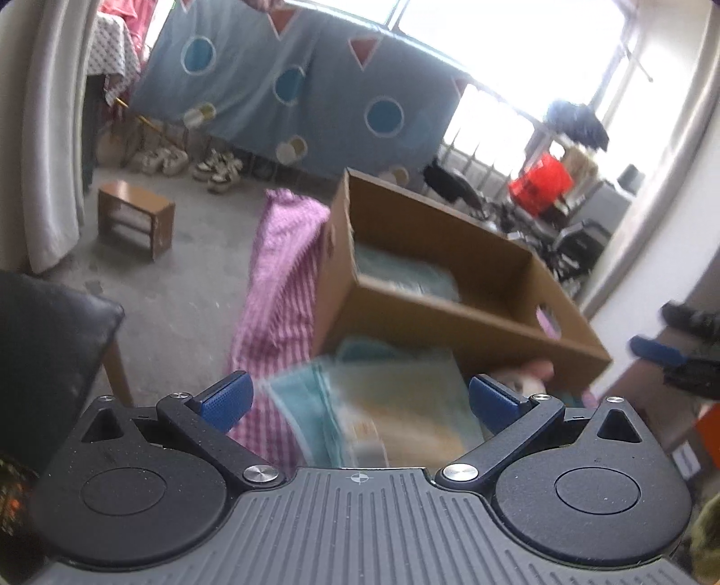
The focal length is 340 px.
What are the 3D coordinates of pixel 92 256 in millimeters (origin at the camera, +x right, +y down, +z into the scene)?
(-849, -122, 808)

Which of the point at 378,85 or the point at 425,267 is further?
the point at 378,85

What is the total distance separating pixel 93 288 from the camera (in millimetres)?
731

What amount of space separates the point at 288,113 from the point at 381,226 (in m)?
1.301

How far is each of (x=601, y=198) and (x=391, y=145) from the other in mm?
1144

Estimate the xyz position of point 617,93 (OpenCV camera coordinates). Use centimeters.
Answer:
(167.9, -132.5, 142.8)

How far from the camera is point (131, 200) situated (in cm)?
82.6

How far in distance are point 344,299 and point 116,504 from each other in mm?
202

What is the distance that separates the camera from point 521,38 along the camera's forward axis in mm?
1363

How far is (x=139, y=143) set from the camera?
4.543 feet

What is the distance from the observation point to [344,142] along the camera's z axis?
1.575 m

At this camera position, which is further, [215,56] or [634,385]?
[215,56]

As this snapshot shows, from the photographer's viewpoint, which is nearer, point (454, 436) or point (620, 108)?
point (454, 436)

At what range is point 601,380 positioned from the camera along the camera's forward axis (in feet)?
3.033

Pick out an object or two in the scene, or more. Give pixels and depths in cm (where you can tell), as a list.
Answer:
- pale teal folded towel [405, 275]: 47.1 cm
- pink striped cloth [279, 297]: 32.2 cm
- dark chair [50, 356]
- brown cardboard box [455, 315]: 25.0 cm
- small wooden stool [140, 197]: 85.3 cm
- red bucket [540, 182]: 129.6 cm

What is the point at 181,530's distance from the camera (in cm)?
3.8

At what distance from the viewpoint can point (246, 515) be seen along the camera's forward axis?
4.5 centimetres

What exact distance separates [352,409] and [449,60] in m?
1.823
